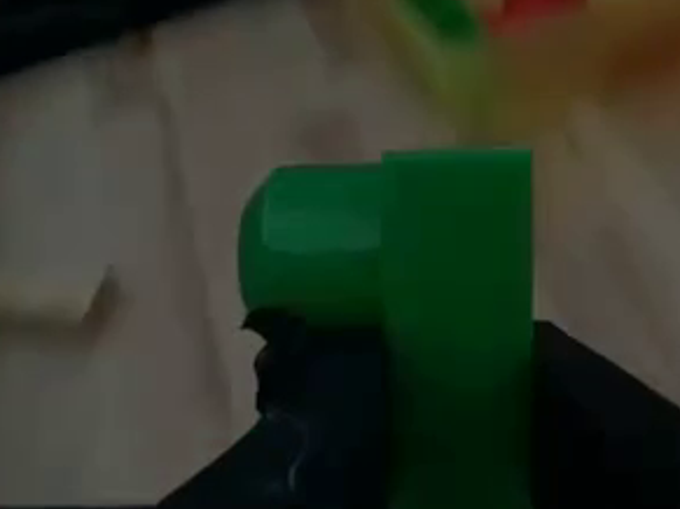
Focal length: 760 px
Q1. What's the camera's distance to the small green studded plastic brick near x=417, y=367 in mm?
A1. 93

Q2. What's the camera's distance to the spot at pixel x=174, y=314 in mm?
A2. 347

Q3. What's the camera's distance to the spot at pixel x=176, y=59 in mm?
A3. 458

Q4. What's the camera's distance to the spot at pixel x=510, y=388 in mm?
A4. 92

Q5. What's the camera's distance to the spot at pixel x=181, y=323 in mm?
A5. 344

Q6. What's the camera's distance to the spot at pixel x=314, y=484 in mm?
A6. 63

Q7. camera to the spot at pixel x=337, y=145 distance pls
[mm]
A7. 387

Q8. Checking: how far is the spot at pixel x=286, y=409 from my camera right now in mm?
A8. 77

